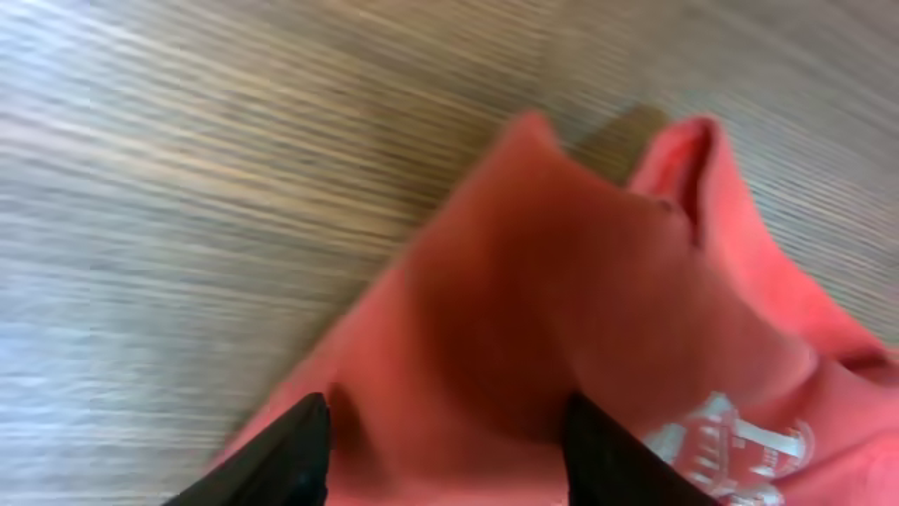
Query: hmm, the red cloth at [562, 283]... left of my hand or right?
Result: For the red cloth at [562, 283], it's right.
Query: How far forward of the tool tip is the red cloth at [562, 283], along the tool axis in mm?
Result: 22 mm ahead.
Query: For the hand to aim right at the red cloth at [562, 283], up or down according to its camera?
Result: Up, in the image.
